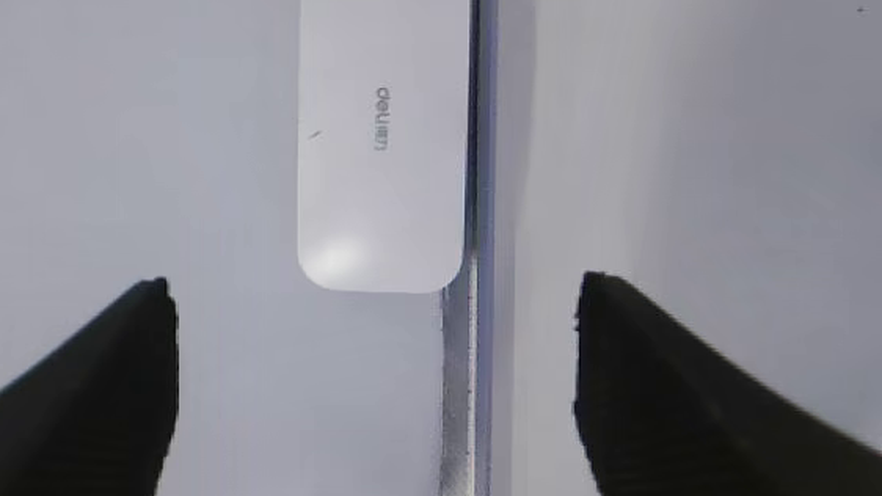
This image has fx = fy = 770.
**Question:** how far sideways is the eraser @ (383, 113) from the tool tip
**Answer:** 0.2 inches right

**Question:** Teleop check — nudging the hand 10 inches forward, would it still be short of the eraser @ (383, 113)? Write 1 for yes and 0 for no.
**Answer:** 0

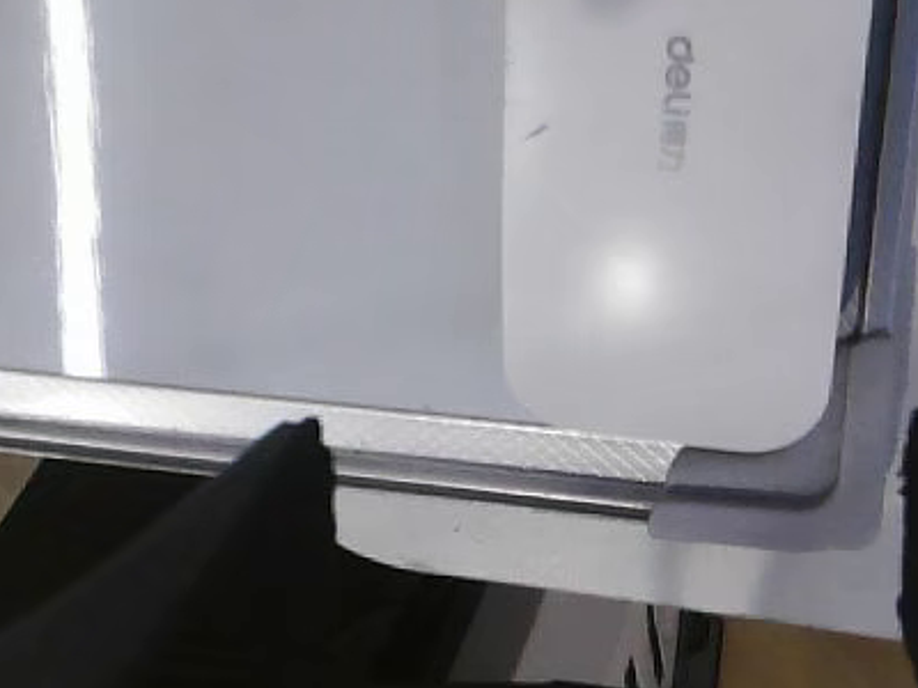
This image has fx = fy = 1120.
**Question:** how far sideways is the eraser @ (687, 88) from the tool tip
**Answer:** 0.6 inches right

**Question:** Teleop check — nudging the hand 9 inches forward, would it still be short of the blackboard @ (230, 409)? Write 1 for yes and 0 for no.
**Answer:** 0

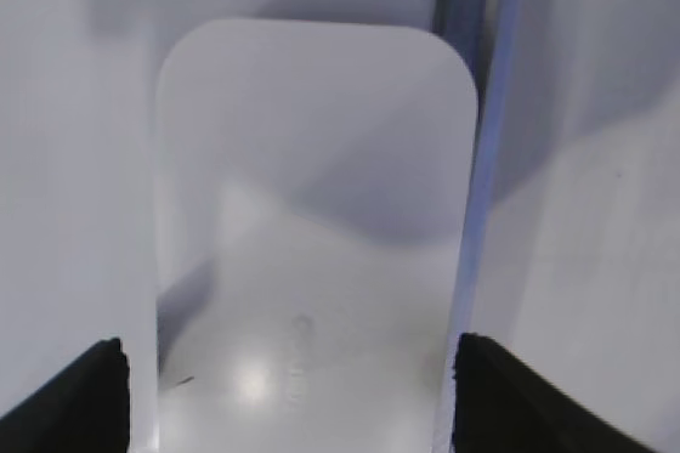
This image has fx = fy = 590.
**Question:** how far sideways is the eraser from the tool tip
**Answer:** 0.2 inches right

